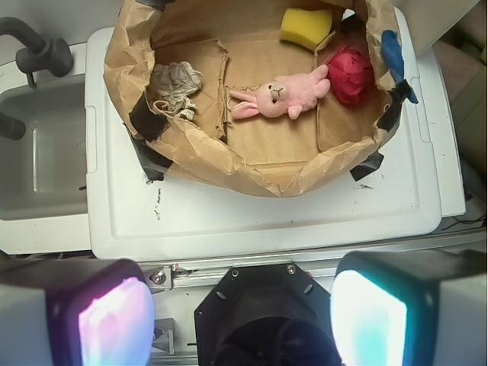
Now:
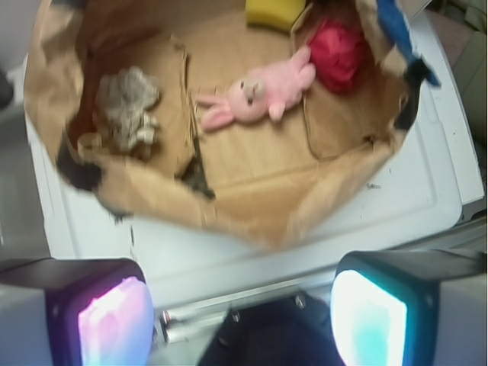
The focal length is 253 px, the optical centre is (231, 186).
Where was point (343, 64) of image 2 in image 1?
[353, 82]
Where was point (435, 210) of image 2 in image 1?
[417, 215]
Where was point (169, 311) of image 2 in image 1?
[179, 264]
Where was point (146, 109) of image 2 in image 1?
[187, 96]
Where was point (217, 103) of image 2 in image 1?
[247, 99]
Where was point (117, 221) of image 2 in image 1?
[148, 182]
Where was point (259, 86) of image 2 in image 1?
[283, 89]
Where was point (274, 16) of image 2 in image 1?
[303, 36]
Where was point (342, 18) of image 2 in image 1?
[359, 46]
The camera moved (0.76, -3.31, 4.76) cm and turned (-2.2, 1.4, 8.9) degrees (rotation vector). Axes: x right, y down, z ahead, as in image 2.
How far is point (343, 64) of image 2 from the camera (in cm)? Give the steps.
Same point in image 1: (353, 82)
Lens distortion: small
Corrected for the turn = (353, 82) rotated by (2.2, -1.4, -8.9) degrees = (329, 54)
Parallax in x = 329 - 343 = -14 px
Pixels from centre = 329 - 231 = 98 px
Depth = (focal length * move right - pixels from centre * move ahead) / parallax = (253 * 0.76 - 98 * 4.76) / (-14) = (192.28 - 466.48) / (-14) = -274.2 / (-14) = 19.6 cm
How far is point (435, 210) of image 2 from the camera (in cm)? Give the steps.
Same point in image 1: (417, 215)
Lens distortion: too large to triangulate
Depth ~ 23.3 cm
